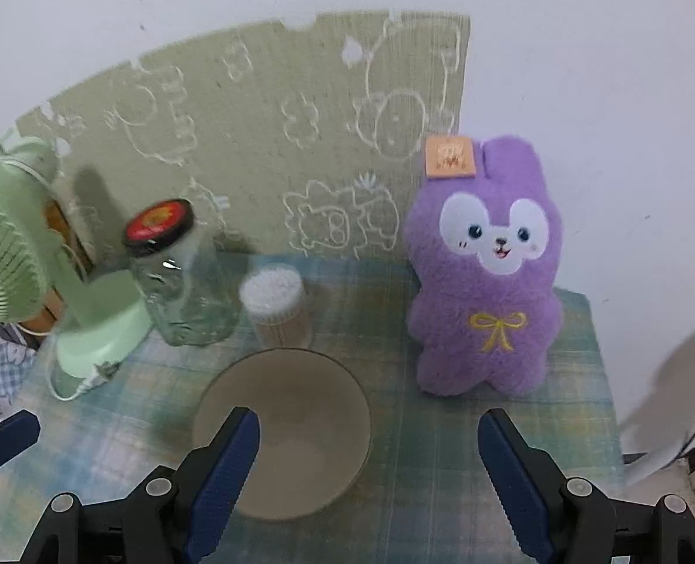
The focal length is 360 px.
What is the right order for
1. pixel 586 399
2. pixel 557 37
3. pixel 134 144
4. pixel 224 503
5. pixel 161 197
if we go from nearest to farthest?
1. pixel 224 503
2. pixel 557 37
3. pixel 586 399
4. pixel 134 144
5. pixel 161 197

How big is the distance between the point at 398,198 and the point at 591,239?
21.9cm

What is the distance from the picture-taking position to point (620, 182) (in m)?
0.277

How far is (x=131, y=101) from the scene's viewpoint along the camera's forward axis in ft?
1.015

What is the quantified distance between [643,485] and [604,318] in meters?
0.849

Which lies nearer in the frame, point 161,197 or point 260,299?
point 260,299

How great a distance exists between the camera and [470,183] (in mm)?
265

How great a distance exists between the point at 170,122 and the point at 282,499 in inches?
14.33

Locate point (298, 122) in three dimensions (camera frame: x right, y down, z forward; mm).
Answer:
(-47, -150, 315)

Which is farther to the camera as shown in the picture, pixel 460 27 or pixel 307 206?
pixel 307 206

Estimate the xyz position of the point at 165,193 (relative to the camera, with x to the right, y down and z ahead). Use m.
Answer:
(-0.221, -0.112, 0.392)

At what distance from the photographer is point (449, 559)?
19.2 cm

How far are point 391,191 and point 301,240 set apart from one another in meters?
0.122

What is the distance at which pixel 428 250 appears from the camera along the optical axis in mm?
275

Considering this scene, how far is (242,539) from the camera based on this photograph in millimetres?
214

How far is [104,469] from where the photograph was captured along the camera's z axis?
25.4cm

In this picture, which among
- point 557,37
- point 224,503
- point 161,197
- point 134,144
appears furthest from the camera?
point 161,197

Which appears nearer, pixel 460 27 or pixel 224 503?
pixel 224 503

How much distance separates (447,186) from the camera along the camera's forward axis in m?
0.268

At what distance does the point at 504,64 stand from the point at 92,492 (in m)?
0.527

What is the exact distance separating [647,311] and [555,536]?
0.490m

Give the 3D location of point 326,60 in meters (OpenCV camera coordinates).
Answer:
(-0.020, -0.191, 0.269)

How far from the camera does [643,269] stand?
0.333 metres
